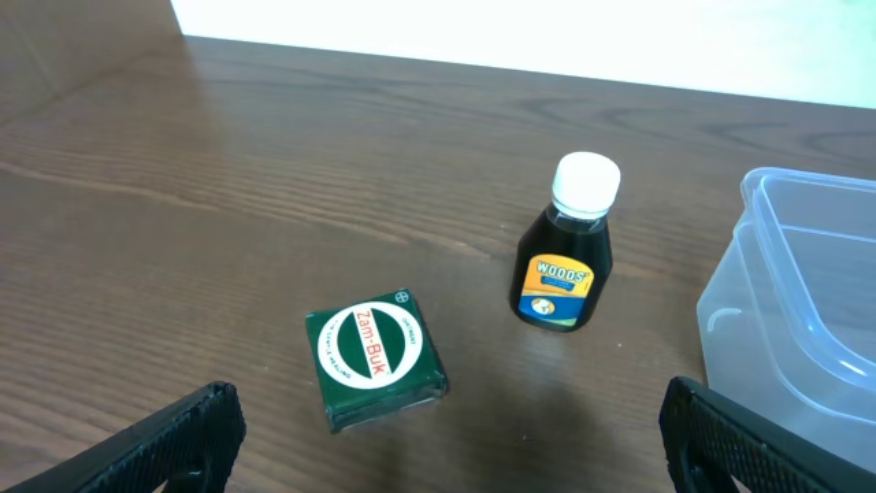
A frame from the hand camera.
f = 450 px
Edge to edge, how wide is the dark bottle, in cm? Just the number. Answer: 4.6
What's the grasp width for the white cap, in cm? Just the number. Answer: 2.9
